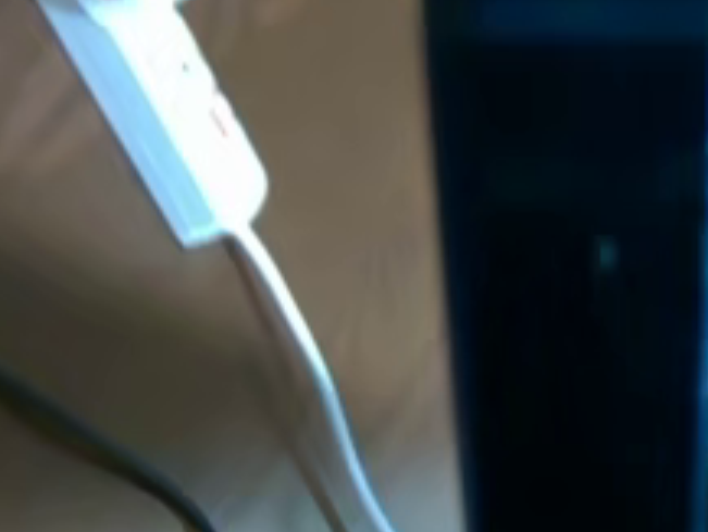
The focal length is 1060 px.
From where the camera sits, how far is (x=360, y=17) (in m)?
0.776

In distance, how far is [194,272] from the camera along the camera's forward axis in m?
0.505

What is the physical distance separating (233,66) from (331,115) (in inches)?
4.09

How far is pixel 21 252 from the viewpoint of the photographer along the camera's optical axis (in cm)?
41.6

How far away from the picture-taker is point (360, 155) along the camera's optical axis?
0.703 m

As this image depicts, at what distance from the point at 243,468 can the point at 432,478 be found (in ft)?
0.630

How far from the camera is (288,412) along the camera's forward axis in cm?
53.8

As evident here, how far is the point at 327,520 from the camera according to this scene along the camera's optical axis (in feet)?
1.771

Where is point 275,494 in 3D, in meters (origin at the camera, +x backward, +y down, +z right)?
(-0.507, 0.102, -0.032)

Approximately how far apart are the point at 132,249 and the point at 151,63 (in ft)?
0.258

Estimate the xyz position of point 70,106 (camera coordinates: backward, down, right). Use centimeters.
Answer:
(-46.4, -6.6, -11.1)

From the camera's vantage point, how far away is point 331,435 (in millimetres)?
566

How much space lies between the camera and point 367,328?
641mm

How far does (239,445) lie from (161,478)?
2.19 inches

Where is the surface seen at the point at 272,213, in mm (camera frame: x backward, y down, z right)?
(-583, -28, -40)

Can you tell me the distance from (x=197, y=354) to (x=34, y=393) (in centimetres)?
9.7

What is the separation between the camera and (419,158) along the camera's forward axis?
0.798m

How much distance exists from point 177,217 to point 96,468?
121mm
